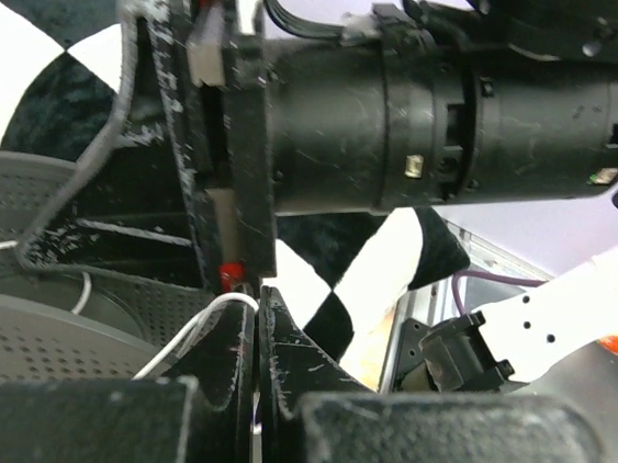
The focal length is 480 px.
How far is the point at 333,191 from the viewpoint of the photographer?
14.3cm

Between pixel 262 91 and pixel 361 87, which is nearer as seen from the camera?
pixel 262 91

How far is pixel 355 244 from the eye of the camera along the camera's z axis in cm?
41.8

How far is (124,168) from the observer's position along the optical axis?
147 millimetres

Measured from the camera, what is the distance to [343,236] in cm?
41.2

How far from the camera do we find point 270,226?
0.448 ft

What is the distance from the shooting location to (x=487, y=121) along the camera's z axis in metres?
0.133

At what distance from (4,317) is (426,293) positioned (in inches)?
23.15

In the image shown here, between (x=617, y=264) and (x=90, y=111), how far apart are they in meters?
0.427

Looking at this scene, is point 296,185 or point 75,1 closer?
point 296,185

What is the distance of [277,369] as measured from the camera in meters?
0.082

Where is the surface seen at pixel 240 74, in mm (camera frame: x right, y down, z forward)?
(-15, -35, 104)

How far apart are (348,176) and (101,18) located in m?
0.378

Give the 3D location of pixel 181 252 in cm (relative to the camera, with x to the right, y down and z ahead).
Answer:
(-4.7, 0.8, 17.0)

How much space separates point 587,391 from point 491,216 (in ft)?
0.860

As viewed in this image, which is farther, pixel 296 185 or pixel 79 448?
pixel 296 185

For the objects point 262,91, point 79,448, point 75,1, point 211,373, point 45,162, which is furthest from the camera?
point 75,1

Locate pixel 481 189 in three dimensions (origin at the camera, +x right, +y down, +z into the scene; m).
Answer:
(0.050, -0.012, 0.146)

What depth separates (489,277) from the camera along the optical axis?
712 millimetres

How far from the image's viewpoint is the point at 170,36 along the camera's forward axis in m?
0.110

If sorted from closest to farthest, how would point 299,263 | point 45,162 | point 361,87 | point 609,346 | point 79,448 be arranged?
1. point 79,448
2. point 361,87
3. point 45,162
4. point 299,263
5. point 609,346

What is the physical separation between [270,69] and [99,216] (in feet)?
0.262

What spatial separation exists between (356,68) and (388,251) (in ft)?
1.090
